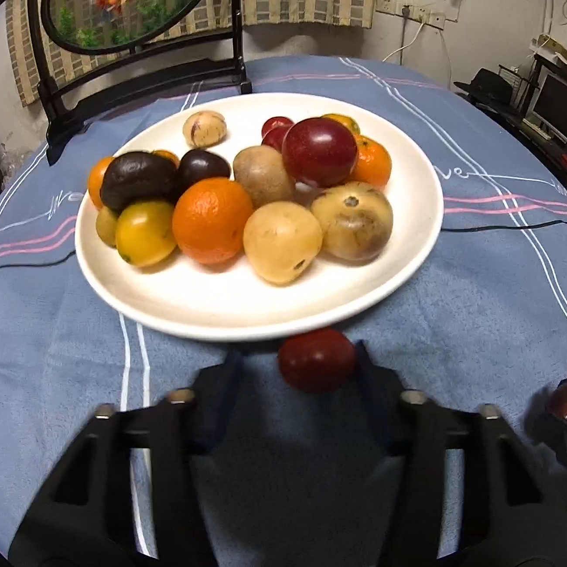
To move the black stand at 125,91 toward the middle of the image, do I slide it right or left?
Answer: right
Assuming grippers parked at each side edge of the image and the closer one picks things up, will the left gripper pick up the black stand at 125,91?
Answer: yes
